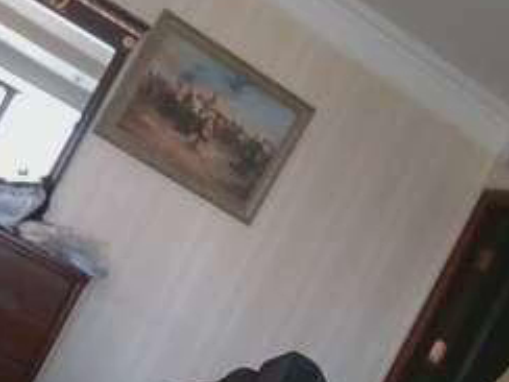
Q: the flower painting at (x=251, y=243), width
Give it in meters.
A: Flower painting not visible
Q: Where in the image can you see a framed painting?
A: (x=203, y=115)
